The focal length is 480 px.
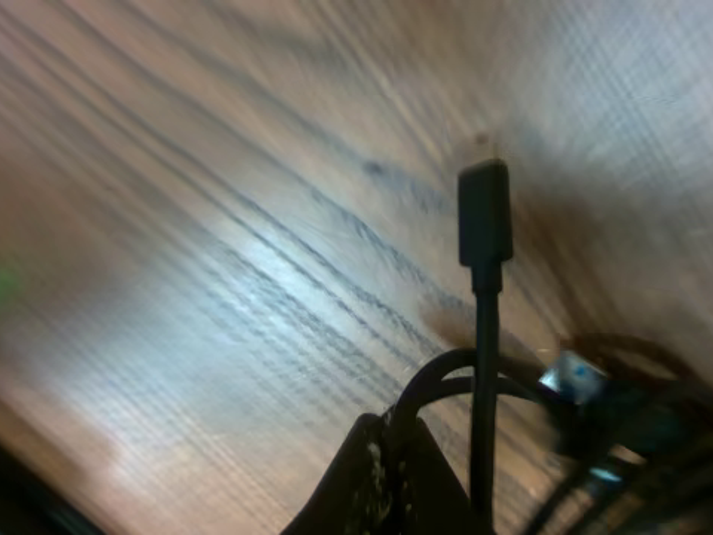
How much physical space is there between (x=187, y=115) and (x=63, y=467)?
0.526ft

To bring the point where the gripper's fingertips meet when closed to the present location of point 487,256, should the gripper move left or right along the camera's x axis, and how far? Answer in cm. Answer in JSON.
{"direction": "right", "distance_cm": 2.3}

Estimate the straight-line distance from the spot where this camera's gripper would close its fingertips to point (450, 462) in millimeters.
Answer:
74

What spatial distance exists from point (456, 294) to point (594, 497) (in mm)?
71

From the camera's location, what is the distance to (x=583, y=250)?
0.396 ft

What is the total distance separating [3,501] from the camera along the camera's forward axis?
19.1 cm

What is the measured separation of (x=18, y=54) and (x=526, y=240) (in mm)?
147

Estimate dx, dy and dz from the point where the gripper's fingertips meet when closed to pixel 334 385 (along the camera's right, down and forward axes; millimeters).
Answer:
(-13, 4, 62)

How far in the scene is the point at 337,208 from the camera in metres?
0.133

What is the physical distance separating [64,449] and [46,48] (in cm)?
15.1

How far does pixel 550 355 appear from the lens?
5.28 inches

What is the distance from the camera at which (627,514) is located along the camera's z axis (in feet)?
0.419

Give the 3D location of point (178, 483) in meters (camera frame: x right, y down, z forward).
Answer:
(-0.069, 0.084, 0.193)

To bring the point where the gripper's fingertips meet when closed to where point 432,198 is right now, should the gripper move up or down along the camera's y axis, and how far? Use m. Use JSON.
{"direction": "up", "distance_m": 0.052}

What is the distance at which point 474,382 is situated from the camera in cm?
11.0

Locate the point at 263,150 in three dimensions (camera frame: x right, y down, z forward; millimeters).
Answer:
(-25, -31, 132)

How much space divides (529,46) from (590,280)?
60mm

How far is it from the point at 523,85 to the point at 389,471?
89 mm

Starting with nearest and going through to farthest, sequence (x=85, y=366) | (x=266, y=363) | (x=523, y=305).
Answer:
(x=523, y=305) → (x=266, y=363) → (x=85, y=366)

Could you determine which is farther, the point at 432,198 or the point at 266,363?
the point at 266,363

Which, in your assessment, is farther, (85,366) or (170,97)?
(85,366)

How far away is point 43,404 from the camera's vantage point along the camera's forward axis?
0.636ft

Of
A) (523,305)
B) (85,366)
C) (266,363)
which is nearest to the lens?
(523,305)

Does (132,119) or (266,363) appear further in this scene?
(266,363)

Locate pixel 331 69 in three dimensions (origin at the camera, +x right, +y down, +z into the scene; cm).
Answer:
(-0.6, -4.9, 12.0)

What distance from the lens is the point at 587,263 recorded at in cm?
12.2

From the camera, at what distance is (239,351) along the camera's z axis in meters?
0.161
